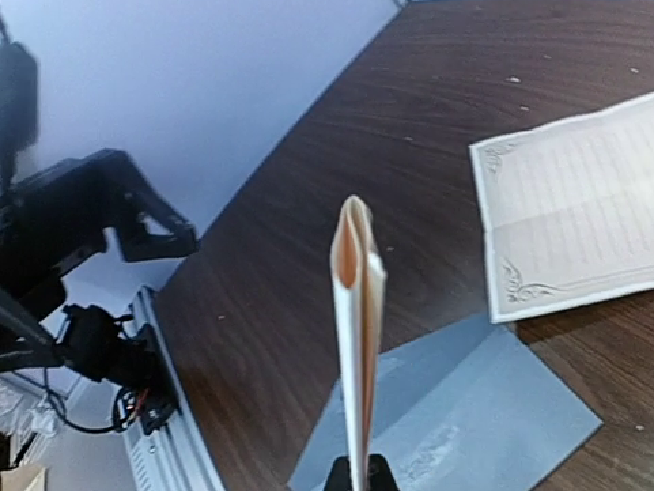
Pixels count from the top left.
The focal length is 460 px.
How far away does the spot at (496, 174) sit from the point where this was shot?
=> about 38 cm
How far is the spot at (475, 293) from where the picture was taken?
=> about 36 cm
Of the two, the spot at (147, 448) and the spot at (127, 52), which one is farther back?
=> the spot at (127, 52)
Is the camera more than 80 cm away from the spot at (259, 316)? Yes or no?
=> no
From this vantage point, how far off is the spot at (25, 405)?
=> about 88 cm
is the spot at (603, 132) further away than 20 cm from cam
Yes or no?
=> yes
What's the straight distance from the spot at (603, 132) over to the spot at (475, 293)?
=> about 18 cm
